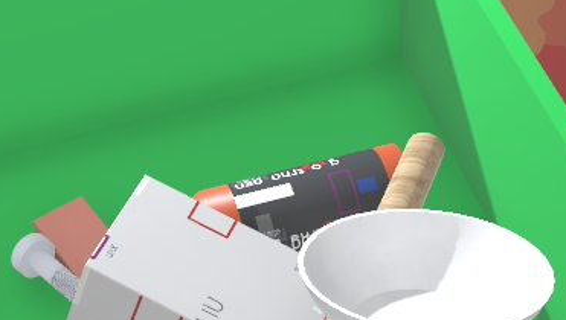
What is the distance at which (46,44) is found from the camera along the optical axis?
98.5 centimetres

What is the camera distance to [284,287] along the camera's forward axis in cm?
84.0

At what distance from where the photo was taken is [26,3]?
955 millimetres

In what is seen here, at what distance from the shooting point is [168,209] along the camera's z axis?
2.801 ft

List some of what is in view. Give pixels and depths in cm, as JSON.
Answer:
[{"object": "bolt", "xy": [43, 264], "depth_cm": 92.4}, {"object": "box", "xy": [200, 302], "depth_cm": 81.1}]

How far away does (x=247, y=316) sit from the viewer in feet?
2.675

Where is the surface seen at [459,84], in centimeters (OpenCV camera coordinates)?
(12.0, -5.1, 95.6)

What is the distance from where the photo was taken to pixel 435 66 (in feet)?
3.294

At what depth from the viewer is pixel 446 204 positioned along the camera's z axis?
3.224 feet

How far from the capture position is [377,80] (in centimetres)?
107.7

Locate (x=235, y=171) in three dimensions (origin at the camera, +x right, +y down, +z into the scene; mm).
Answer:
(-35, 8, 1018)
